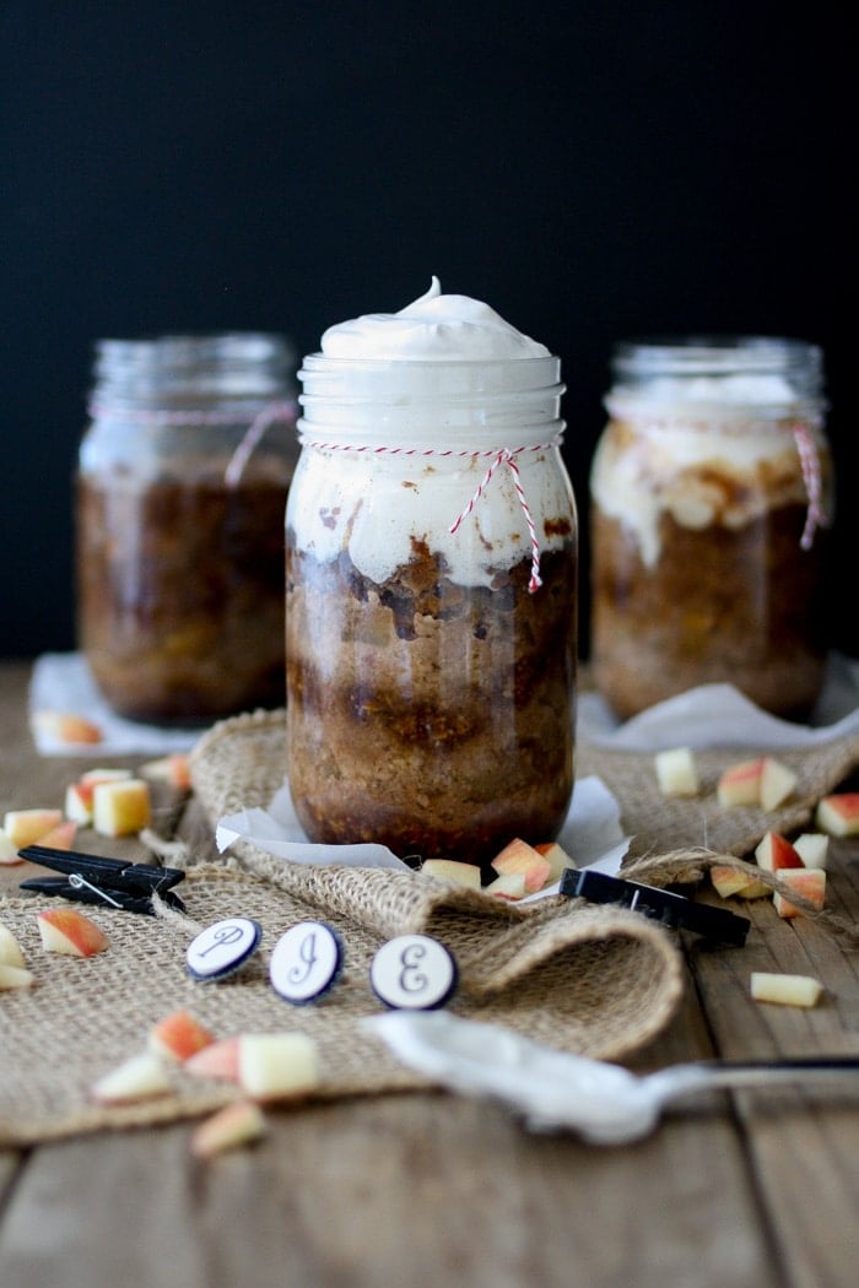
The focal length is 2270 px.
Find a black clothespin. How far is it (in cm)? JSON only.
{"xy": [103, 880], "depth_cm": 62.4}
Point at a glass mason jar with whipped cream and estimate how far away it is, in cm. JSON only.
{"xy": [431, 588], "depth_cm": 61.5}
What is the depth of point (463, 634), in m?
0.619
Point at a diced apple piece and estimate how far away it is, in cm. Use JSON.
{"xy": [277, 1065], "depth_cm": 51.8}
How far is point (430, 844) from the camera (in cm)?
63.3
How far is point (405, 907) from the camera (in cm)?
58.0
